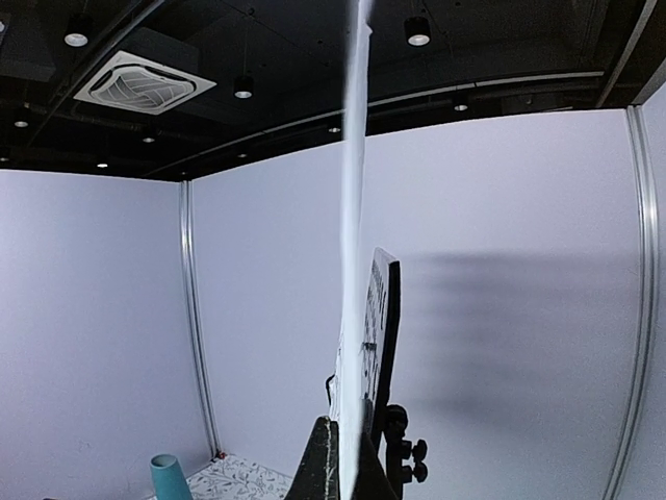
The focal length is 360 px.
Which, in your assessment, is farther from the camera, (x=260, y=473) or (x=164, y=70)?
(x=164, y=70)

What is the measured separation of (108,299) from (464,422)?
942 mm

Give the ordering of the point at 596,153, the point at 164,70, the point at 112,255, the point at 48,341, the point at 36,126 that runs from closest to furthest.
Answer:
the point at 596,153
the point at 48,341
the point at 112,255
the point at 164,70
the point at 36,126

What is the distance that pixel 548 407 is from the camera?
1.902ft

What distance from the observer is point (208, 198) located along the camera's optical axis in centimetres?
101.9

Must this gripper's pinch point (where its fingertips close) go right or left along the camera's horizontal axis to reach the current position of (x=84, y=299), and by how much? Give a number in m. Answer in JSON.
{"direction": "left", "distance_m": 0.657}

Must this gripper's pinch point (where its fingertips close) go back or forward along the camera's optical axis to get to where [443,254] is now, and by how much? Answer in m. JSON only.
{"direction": "forward", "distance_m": 0.593}

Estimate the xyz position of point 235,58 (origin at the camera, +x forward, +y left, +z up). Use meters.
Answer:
(2.814, 0.899, 1.705)

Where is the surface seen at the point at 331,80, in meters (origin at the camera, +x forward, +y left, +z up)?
(3.407, 0.039, 1.729)

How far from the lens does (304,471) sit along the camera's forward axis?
65 millimetres

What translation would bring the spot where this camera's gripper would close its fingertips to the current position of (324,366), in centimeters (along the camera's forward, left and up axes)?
(75.1, 2.9, -23.9)

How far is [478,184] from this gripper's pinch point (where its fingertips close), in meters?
0.64

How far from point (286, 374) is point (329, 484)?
0.90m

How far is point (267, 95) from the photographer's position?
11.579ft

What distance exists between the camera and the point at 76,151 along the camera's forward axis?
3483 mm

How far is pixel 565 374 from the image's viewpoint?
56.5 cm

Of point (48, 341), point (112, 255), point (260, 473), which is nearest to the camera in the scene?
point (48, 341)

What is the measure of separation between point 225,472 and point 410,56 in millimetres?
3484

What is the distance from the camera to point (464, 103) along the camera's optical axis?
3249mm

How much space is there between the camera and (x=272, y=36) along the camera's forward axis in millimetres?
2624

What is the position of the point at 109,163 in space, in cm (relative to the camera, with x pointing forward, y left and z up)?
(384.6, 289.8, 108.9)

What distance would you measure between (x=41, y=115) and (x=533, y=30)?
4774mm

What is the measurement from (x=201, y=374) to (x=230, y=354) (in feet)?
0.56

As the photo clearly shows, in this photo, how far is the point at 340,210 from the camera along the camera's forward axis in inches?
31.45

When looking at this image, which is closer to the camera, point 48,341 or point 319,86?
point 48,341

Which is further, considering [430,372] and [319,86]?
[319,86]

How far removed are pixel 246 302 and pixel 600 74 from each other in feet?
11.37
